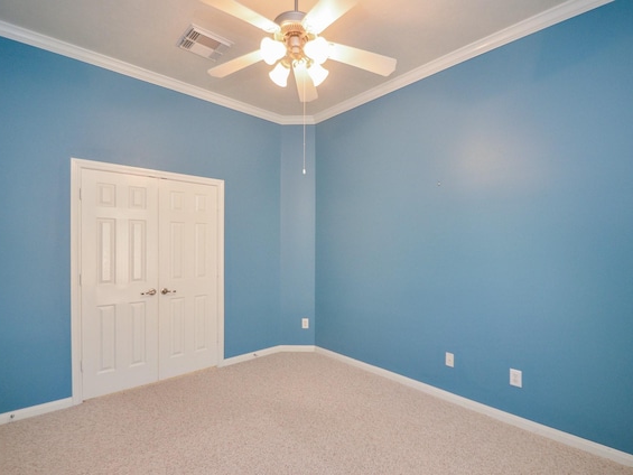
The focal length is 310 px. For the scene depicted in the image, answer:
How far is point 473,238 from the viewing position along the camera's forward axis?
269 cm

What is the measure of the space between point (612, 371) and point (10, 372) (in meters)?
4.39

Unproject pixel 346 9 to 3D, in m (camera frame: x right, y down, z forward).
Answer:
(0.15, -1.13, 1.56)

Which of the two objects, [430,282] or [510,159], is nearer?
[510,159]

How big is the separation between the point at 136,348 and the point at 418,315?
2.79 meters

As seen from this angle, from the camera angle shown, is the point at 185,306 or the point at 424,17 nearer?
the point at 424,17

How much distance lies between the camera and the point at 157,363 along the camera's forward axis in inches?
128

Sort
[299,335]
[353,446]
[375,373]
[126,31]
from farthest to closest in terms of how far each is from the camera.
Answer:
1. [299,335]
2. [375,373]
3. [126,31]
4. [353,446]

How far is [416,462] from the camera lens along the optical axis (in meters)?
2.01

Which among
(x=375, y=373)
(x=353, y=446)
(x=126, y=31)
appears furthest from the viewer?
(x=375, y=373)

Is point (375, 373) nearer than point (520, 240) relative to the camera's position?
No

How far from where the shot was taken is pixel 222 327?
3.70 metres

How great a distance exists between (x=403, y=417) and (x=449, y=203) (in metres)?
1.89

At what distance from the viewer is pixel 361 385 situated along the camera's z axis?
10.3 feet

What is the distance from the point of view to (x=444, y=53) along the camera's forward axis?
2757 millimetres

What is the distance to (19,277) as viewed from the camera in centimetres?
261

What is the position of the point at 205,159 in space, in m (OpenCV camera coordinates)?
(-1.26, -0.89, 3.63)

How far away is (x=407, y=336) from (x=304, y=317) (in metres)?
1.52

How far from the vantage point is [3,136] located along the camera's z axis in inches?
101

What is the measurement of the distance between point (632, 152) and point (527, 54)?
41.6 inches

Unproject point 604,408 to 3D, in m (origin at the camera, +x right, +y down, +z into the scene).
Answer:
(1.92, 1.14, 2.02)

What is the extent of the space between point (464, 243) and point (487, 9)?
178 cm

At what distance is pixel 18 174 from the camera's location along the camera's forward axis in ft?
8.57
